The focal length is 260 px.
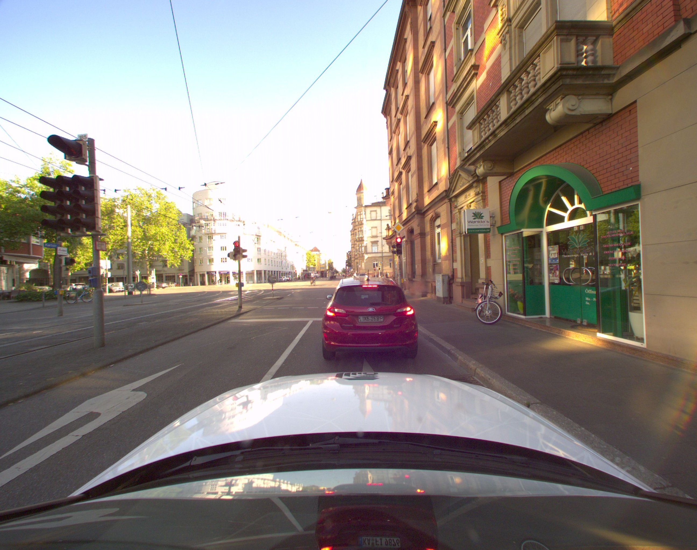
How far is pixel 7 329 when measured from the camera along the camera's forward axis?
8.32 meters

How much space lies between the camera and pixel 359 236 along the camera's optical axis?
6382 cm

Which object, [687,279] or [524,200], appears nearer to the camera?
[687,279]

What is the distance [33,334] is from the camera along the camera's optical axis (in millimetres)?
7212

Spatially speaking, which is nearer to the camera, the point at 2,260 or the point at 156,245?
the point at 2,260

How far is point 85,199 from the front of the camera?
5077 mm

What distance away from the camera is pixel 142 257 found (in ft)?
209

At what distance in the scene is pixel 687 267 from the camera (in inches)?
134

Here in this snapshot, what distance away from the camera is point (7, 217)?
19617mm

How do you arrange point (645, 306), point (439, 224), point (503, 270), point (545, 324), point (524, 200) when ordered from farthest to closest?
point (439, 224), point (503, 270), point (524, 200), point (545, 324), point (645, 306)

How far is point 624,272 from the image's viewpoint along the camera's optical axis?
4.72m

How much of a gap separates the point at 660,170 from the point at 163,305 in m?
19.2

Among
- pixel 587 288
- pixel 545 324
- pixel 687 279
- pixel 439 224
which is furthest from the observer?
pixel 439 224

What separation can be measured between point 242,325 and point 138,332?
254cm

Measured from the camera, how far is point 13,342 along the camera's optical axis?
636 centimetres

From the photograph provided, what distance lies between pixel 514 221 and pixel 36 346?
11.7 m

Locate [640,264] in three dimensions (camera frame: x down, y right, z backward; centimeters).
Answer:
(-14, 434, -395)

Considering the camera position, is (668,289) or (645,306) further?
(645,306)

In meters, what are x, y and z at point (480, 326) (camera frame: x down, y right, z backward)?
(1.34, 3.23, -6.62)

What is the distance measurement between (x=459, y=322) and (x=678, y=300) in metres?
4.09

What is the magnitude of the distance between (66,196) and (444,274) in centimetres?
1145

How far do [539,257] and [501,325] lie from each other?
214 cm

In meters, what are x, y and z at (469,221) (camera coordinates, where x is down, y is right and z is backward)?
(-1.50, 3.39, -7.59)
